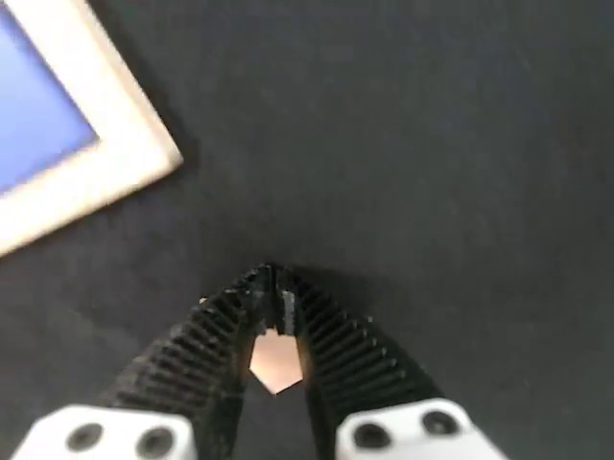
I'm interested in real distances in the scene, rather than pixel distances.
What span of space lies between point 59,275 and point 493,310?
12.8 cm

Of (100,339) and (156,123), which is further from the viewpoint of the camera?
(100,339)

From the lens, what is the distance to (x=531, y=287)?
13.2 centimetres

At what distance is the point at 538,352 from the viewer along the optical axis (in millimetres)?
144

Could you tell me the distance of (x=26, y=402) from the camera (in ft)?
0.47

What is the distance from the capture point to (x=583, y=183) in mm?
118

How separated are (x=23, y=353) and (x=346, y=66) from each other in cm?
12.7

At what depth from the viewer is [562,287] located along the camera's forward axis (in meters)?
0.13

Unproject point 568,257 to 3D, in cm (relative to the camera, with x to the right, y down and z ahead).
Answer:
(7.8, 1.0, 12.8)

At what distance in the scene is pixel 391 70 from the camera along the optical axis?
10.3 cm

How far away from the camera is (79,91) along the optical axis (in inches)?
3.94

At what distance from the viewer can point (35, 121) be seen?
0.337ft

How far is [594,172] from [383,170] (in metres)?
0.06

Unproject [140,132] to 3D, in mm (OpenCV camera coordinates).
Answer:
(-39, -22, 105)

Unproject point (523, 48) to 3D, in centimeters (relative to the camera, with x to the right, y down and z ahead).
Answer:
(5.2, -4.1, 10.2)

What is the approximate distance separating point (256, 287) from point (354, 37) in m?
0.07

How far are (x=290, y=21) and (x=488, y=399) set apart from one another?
13.8cm

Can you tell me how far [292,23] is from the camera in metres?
0.10

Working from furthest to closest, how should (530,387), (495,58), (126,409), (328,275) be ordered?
(530,387) → (328,275) → (495,58) → (126,409)

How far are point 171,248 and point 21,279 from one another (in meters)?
0.04

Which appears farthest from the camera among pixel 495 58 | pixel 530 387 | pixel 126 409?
pixel 530 387

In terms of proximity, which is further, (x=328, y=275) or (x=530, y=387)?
(x=530, y=387)

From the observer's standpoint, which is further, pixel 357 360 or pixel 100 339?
pixel 100 339
